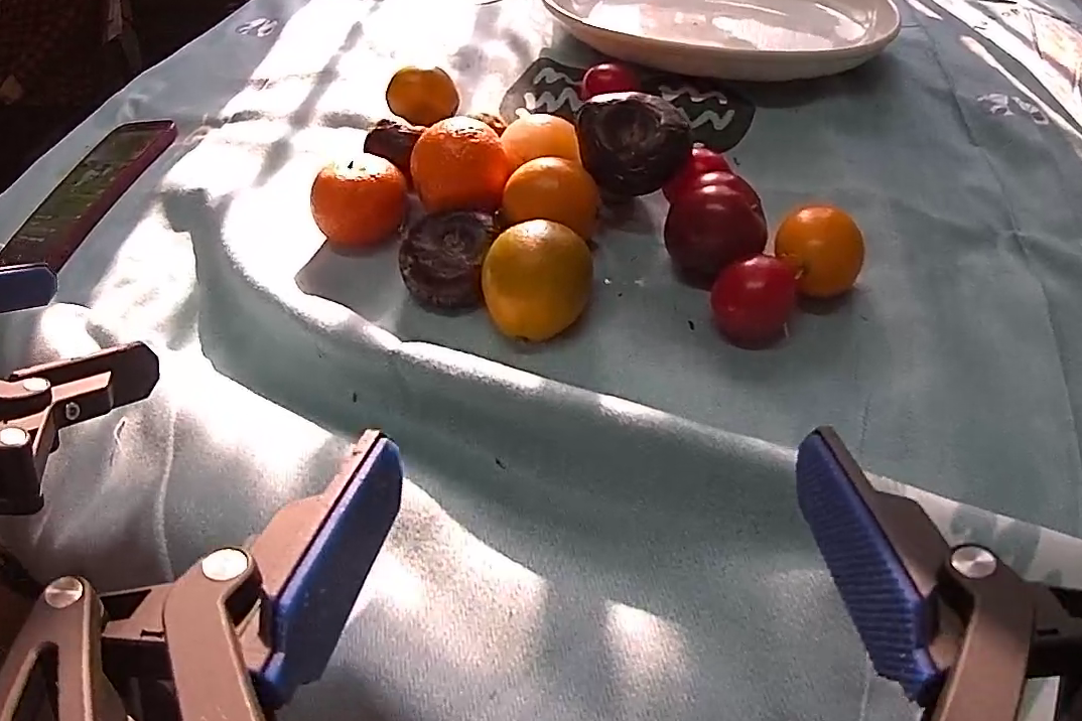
Query: Is the right half of the image free of the part of the white oval plate seen at (734, 11)? Answer in JSON.
Result: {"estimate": "no"}
Query: If a curtain were drawn across the photo starting from the right edge, would the white oval plate seen at (734, 11) be hidden before the centre is? Answer in JSON.
Result: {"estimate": "yes"}
Query: Which half of the photo would a careless crop have to discard to lose the small red fruit seen at (751, 297), left or right? Answer in JSON.
Result: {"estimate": "right"}
